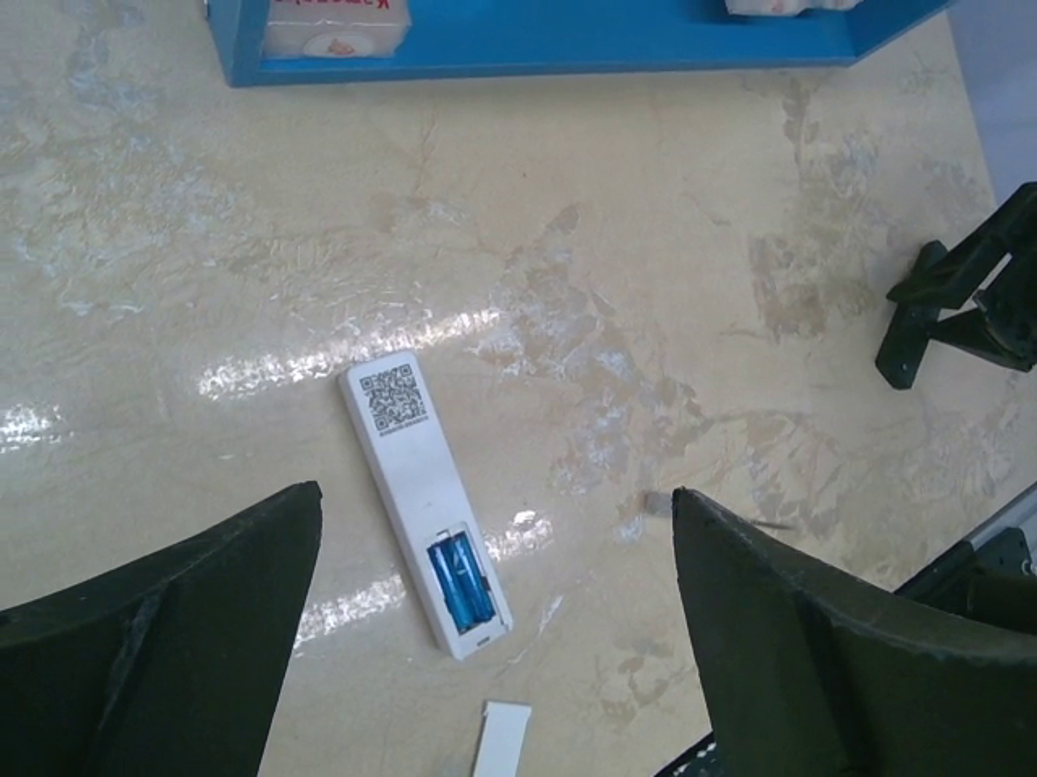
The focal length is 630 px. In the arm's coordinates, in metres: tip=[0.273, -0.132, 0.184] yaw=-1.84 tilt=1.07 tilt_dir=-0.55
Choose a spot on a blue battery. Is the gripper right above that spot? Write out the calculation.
Blue battery: at (456, 565)
Spot straight below the gripper: (343, 496)
Gap right in the image ~ 0.051 m
Gap up in the image ~ -0.032 m
Image right, in the arm's axes = (cos(yaw), sin(yaw)) = (cos(-1.84), sin(-1.84)) = (-0.266, -0.964)
Image up, in the arm's axes = (-sin(yaw), cos(yaw)) = (0.964, -0.266)
Move = gap right * image right + gap up * image up = 0.051 * (-0.266, -0.964) + (-0.032) * (0.964, -0.266) = (-0.044, -0.041) m
Target = tip + move = (0.273, -0.132) + (-0.044, -0.041) = (0.229, -0.173) m
Length of the move = sqrt((-0.044)**2 + (-0.041)**2) = 0.060 m
Lined up (within 0.02 m)? 0.060 >= 0.02, so no
